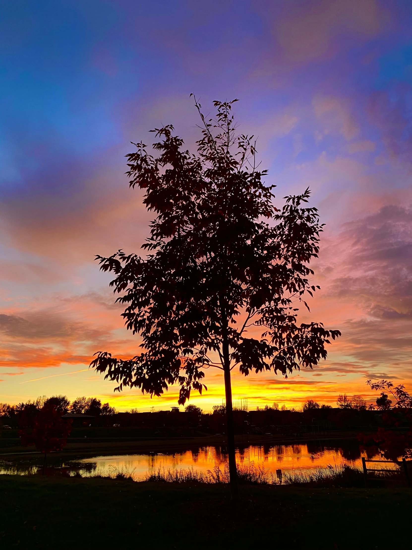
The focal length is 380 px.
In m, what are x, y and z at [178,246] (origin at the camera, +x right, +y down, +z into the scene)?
(-0.78, -0.81, 10.66)

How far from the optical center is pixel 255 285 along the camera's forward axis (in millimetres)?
10234

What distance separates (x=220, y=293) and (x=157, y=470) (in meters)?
26.5

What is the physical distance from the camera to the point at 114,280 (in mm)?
9852

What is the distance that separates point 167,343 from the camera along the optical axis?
31.9ft

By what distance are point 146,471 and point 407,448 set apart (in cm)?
2165

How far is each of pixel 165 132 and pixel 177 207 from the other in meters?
2.56

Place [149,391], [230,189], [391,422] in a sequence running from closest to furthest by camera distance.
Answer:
[149,391]
[230,189]
[391,422]

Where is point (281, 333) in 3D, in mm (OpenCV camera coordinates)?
(2060, 1592, 10352)

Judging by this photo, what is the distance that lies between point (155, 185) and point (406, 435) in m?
15.3

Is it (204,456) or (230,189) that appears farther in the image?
(204,456)

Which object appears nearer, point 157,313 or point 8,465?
point 157,313

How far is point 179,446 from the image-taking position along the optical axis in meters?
67.1

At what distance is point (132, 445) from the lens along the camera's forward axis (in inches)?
2611

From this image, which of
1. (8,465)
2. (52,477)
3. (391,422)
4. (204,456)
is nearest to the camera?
(391,422)

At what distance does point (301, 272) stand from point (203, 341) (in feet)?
11.2

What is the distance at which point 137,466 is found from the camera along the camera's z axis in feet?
118

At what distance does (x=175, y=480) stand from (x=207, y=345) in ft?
51.2

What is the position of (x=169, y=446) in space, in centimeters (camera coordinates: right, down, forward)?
(-637, 2964, 6538)

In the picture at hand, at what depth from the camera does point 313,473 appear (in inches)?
1051

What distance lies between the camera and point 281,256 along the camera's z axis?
10.9 m

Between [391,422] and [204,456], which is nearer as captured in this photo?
[391,422]

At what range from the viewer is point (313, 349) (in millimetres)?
9805
